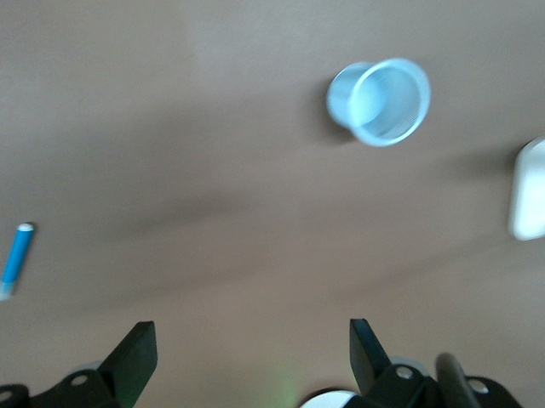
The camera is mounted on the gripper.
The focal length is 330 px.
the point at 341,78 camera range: 40.8 cm
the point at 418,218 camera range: 52.8 cm
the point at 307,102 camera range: 44.1 cm
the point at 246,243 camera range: 50.9 cm
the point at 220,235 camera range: 49.9 cm
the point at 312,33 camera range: 41.1 cm
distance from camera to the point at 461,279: 58.5 cm
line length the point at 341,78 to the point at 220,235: 27.8 cm
